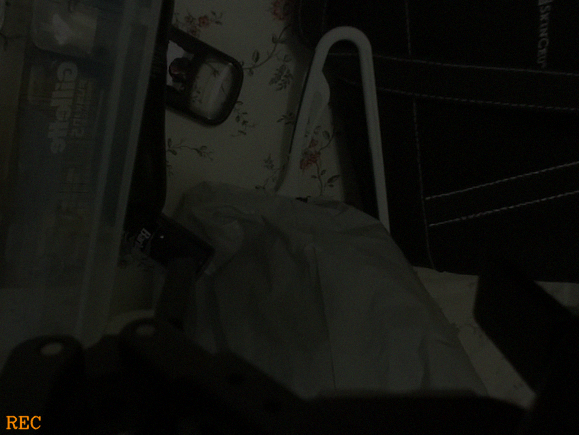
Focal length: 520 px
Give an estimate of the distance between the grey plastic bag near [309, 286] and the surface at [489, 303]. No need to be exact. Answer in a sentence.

As the crow flies, the grey plastic bag near [309, 286] to the surface at [489, 303] is 19 cm.

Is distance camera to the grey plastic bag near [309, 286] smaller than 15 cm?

No.

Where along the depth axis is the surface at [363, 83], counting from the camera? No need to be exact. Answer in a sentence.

The camera is separated from the surface at [363, 83] by 43 cm.

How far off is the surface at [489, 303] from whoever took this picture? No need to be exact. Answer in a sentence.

The surface at [489, 303] appears at a camera distance of 16 cm.

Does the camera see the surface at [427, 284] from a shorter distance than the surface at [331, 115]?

No.

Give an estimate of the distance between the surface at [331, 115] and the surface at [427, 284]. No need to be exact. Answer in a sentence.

The real-world distance between the surface at [331, 115] and the surface at [427, 284] is approximately 24 cm.

